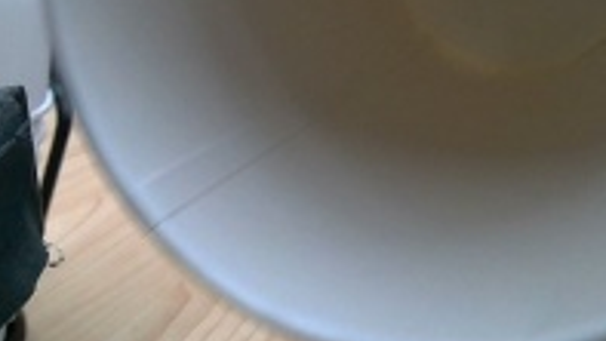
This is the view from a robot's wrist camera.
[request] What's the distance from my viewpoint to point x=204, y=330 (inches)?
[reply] about 14.6 inches
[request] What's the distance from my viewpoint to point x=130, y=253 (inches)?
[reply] about 16.4 inches
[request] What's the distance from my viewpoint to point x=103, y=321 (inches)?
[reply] about 13.9 inches
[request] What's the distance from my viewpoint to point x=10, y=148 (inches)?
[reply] about 3.2 inches
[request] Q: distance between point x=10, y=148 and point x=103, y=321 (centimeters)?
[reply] about 29.2 centimeters
